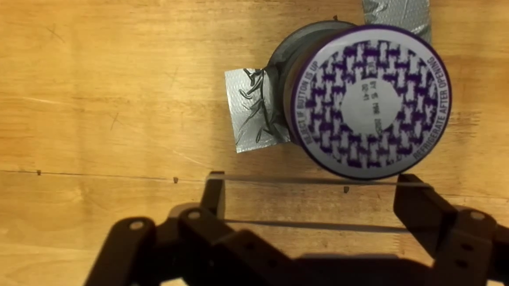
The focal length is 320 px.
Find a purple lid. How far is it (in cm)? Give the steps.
Position in the image: (373, 91)
Endpoints: (306, 152), (437, 54)
Apparent span = √((437 - 306)² + (152 - 54)²) = 164 px
Physical span ≈ 6.4 cm
Depth = focal length × physical span / apparent span = 320 × 6.4 / 164 = 12.5 cm
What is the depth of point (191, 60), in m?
0.27
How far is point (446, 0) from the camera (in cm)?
24.5
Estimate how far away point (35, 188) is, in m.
0.31
